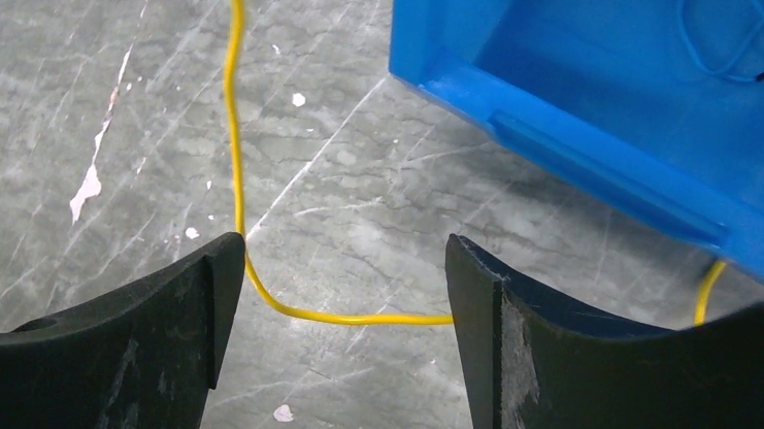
Operator: what's the forward distance to the blue bin seen at (576, 164) from the fingertips along the gripper's pointing direction
Use a full sentence.
Robot: Moving straight along its axis, the tool tip reaches the level of the blue bin seen at (576, 164) after 14 mm.
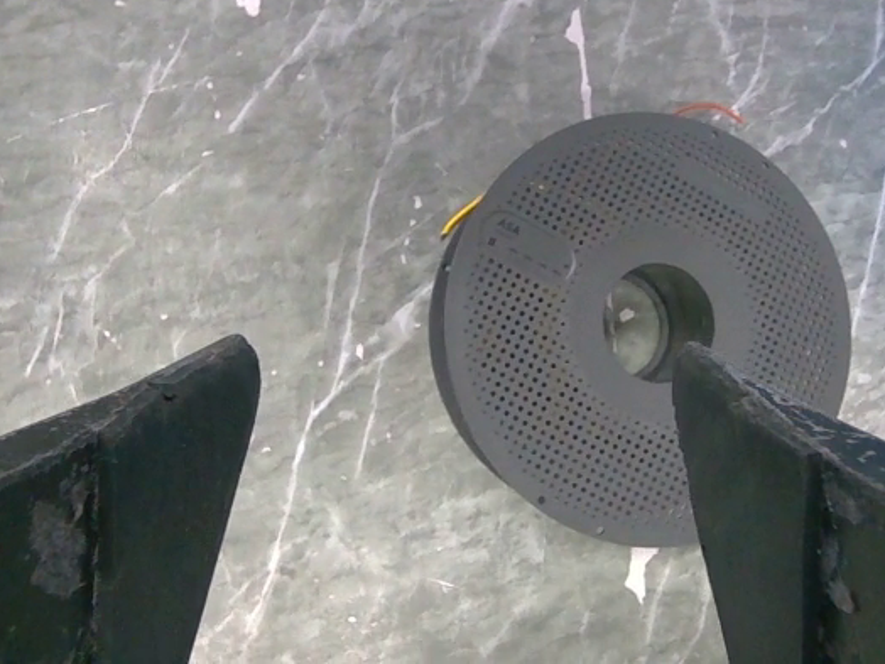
Operator: what's the forward distance to the spool seen at (642, 318) from the fingertips along the gripper's pointing direction
Use a full sentence.
Robot: Moving straight along its axis, the tool tip reaches the level of the spool seen at (642, 318) after 151 mm.
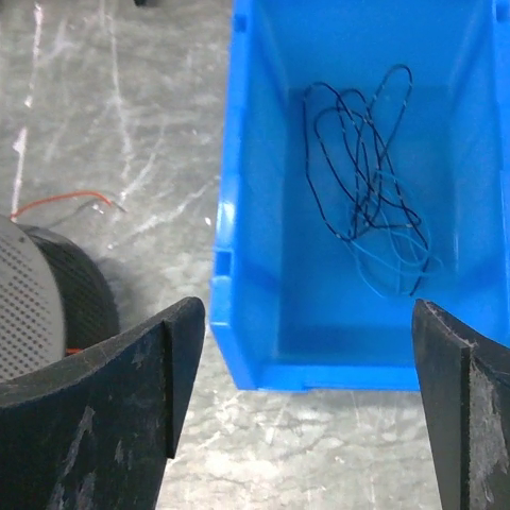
Operator: what's the forward distance to the bin seen at (233, 213) from the fingertips along the gripper's pointing direction
Use a full sentence.
Robot: Moving straight along its axis, the tool tip reaches the level of the bin seen at (233, 213) after 84 mm.
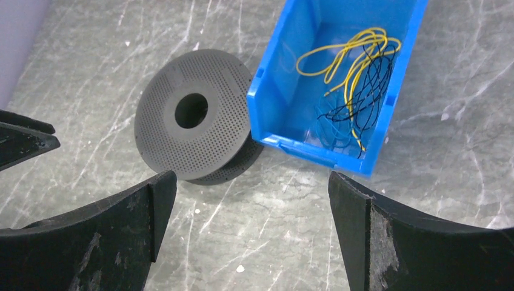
Operator: what's the forward distance to the bin seen at (273, 91) from the fingertips along the gripper's pointing direction
Use a full sentence.
Robot: Moving straight along its axis, the tool tip reaches the level of the bin seen at (273, 91) after 183 mm.
